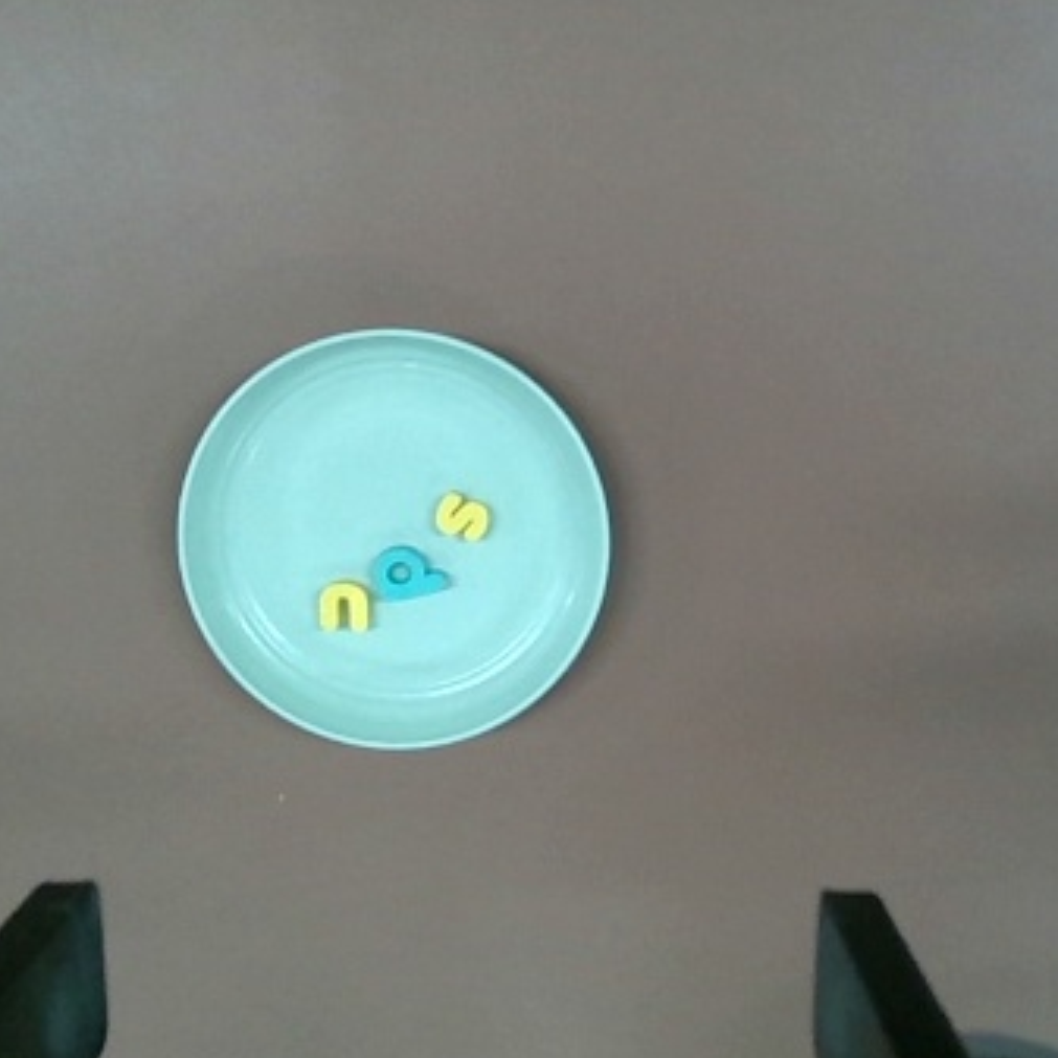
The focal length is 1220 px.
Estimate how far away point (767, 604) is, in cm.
58.7
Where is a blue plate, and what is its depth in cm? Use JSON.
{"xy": [324, 469], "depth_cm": 57.5}
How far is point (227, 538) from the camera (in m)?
0.58
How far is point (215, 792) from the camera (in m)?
0.61
